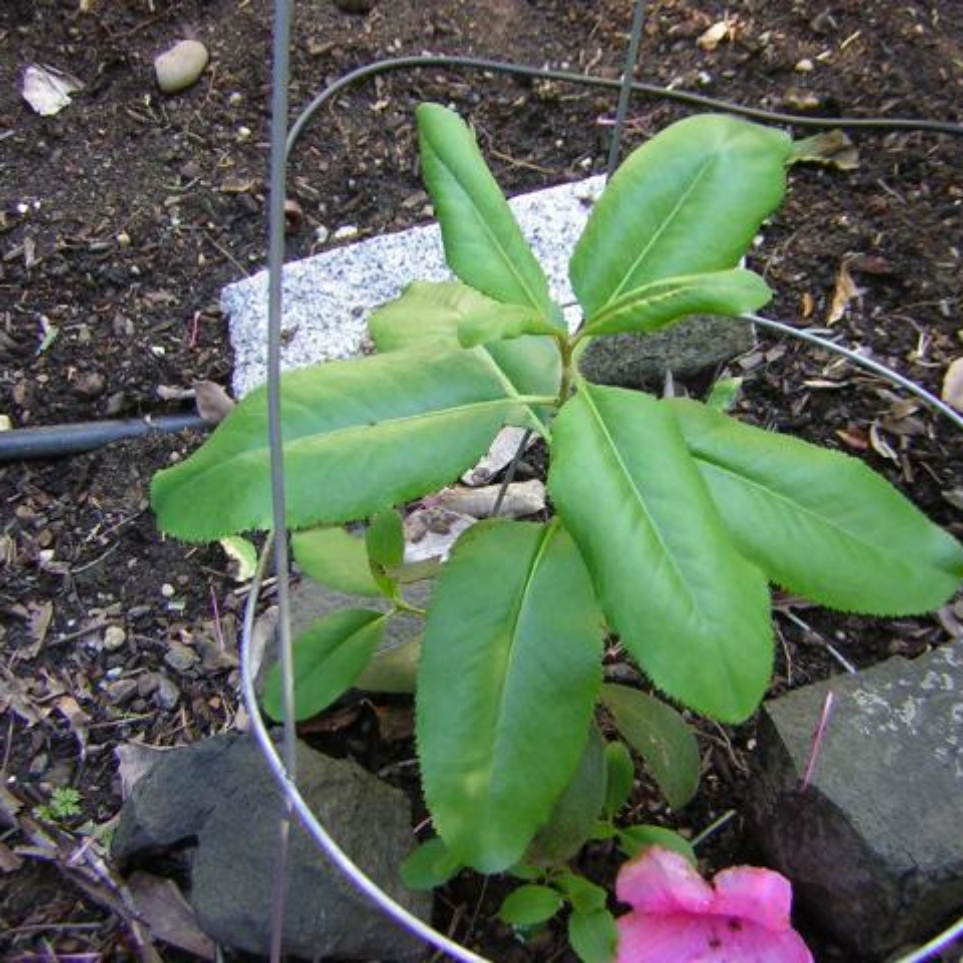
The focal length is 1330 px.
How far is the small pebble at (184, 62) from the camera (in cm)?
90.8
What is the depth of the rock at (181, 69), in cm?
90.8
